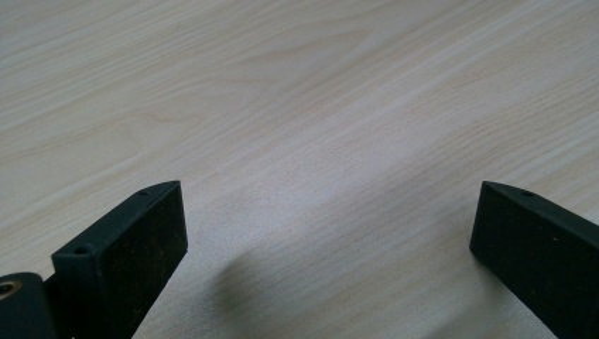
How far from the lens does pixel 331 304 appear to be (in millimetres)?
166

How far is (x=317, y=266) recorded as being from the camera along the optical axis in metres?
0.176

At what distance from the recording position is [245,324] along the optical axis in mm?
168

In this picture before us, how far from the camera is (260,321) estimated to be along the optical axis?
6.58 inches

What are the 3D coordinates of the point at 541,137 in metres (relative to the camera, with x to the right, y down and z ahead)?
(0.157, -0.021, 0.197)

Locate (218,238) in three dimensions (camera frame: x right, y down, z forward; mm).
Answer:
(-51, 42, 191)

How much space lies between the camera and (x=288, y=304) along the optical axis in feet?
0.555

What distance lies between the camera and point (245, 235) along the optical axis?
7.48 inches

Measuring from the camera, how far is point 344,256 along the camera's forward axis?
0.580ft

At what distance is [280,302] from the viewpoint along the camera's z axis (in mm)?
170

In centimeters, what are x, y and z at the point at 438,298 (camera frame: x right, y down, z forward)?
(7.3, 6.8, 16.0)

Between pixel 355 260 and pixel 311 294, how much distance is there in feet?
0.102

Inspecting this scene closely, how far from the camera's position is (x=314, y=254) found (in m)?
0.180
